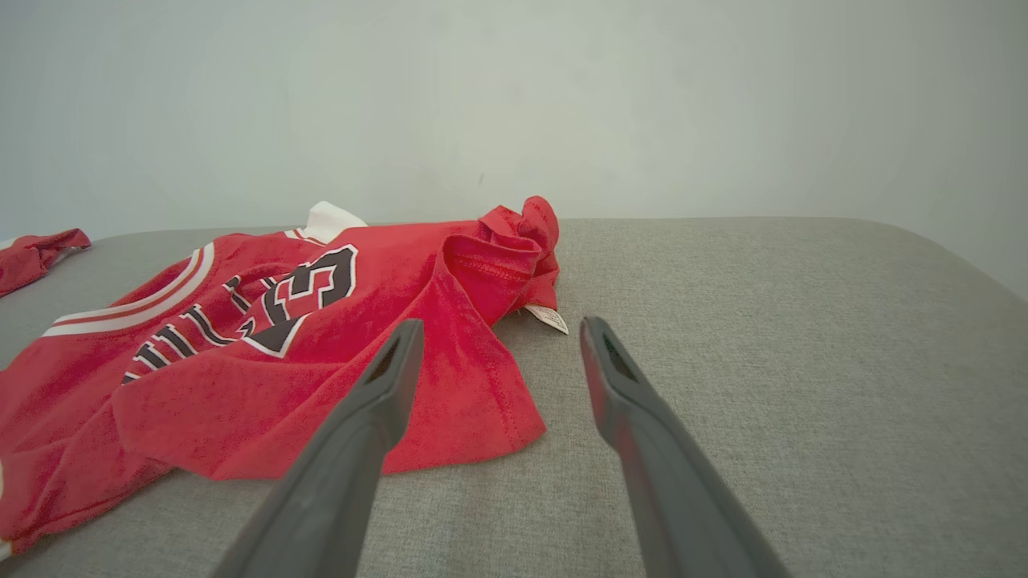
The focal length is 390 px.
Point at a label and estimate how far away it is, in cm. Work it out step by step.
Pixel: (548, 318)
Opposite edges: (527, 305), (567, 326)
Size in the image = sqrt((567 - 527)^2 + (326 - 305)^2) = 45 px
Real size ≈ 2.9 cm
Depth = focal length * real size / size in the image = 390 * 2.9 / 45 = 25.1 cm
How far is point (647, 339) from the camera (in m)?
0.24
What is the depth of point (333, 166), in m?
0.58
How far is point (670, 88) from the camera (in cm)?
46.3
